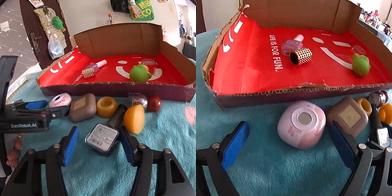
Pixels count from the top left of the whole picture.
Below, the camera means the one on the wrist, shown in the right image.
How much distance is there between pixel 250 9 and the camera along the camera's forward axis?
0.203 m

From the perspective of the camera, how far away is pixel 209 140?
92 millimetres

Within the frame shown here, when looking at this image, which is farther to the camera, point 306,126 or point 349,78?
point 349,78

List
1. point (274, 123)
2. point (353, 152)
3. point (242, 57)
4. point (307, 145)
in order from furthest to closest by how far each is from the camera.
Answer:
point (242, 57) > point (274, 123) > point (307, 145) > point (353, 152)

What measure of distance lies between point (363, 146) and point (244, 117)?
12.6 cm

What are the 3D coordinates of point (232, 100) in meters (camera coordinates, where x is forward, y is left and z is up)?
(0.095, 0.060, -0.002)

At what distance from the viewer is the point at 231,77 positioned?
0.118 meters

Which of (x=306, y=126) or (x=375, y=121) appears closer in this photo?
(x=306, y=126)

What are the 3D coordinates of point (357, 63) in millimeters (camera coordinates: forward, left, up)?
(183, -127, 65)

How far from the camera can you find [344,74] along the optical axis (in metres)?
0.190

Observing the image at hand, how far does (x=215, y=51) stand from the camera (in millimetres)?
87

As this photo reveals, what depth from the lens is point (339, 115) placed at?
12.0 cm

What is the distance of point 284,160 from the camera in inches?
3.89

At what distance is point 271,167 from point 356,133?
0.099 m

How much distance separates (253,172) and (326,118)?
10.3cm

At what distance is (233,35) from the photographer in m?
0.151

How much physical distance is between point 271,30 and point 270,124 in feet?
0.868
